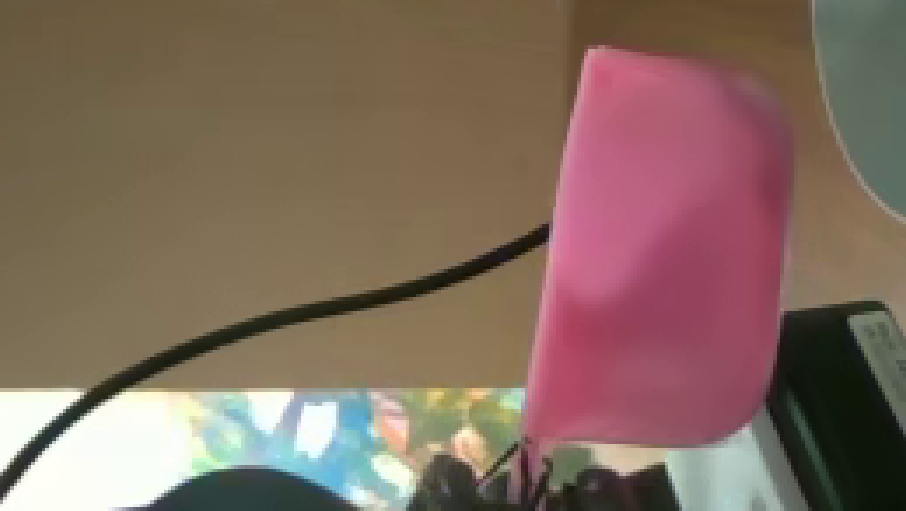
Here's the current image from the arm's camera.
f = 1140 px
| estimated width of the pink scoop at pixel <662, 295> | 2.2 centimeters |
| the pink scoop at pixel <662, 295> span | 3.6 centimeters |
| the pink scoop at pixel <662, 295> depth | 10.3 centimeters |
